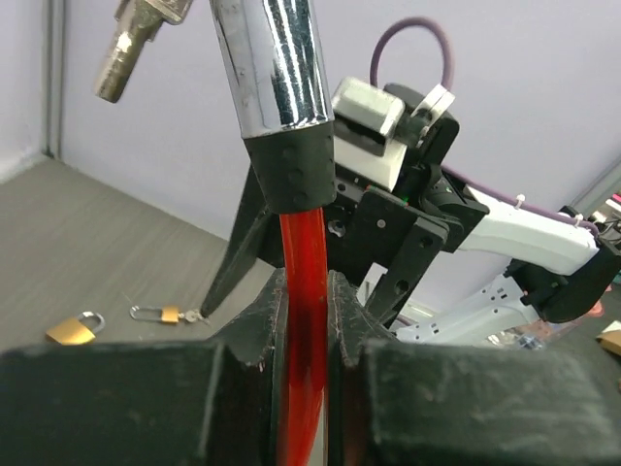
How much distance separates the camera from point x=90, y=336?
1. 538 mm 2. 156 mm 3. 290 mm 4. 1001 mm
=> 1
How much distance separates the camera from point x=497, y=50?
1. 611 mm 2. 954 mm
=> 1
How much distance separates the camera from point x=45, y=282?
1. 4559 mm 2. 586 mm 3. 2300 mm 4. 1161 mm
=> 2
How much distance separates the camera from point x=16, y=36?
1. 1344 mm 2. 919 mm 3. 629 mm
=> 3
How much distance separates the camera from point x=33, y=33?
1. 1831 mm 2. 3048 mm 3. 660 mm 4. 1099 mm
=> 3
How much distance separates the camera from point x=245, y=423?
1. 124 mm 2. 57 mm
=> 2
Point x=134, y=155: less than 2000 mm from camera?
1. Yes 2. No
=> 1
How far off is point x=497, y=50 from point x=245, y=423?
1. 1264 mm 2. 404 mm 3. 2234 mm 4. 715 mm
=> 4
